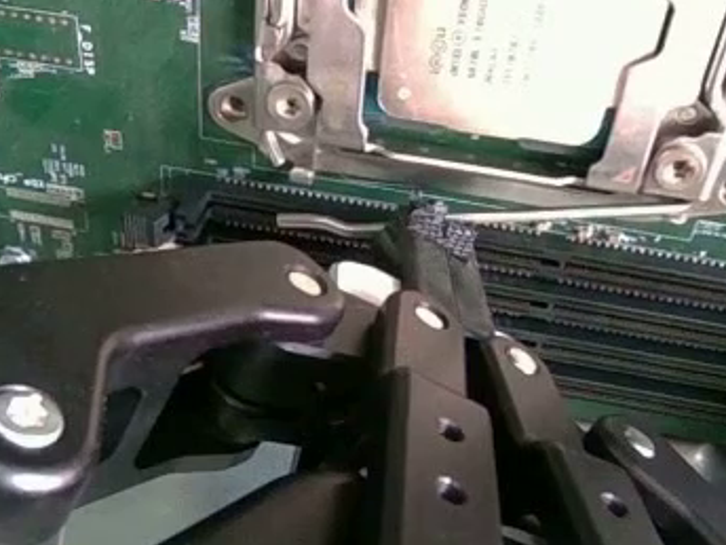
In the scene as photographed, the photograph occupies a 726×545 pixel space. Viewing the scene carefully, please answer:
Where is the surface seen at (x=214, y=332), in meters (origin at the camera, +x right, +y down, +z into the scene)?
(-0.018, 0.007, 0.099)

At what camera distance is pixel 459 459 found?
3.55 inches

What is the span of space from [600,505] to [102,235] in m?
0.129

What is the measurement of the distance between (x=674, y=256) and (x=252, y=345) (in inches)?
3.67

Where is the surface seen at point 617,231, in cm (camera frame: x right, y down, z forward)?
(4.9, -0.8, 16.1)

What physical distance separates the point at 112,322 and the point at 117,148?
0.090m

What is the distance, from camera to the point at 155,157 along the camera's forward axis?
17.0cm

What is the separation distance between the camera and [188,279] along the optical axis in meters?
0.102

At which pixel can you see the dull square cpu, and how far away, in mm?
[530, 1], 133 mm

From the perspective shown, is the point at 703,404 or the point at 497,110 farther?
the point at 703,404

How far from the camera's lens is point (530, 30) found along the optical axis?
13.5cm

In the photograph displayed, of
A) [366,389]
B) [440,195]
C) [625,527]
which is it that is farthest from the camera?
[440,195]

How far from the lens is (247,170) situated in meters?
0.168

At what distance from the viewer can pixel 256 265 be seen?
0.112m

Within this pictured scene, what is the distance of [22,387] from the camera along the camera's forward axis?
0.075 m

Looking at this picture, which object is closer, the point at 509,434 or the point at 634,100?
the point at 509,434

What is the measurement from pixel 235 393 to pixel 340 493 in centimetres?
3.0

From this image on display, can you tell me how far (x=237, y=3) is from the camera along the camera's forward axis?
0.150 m
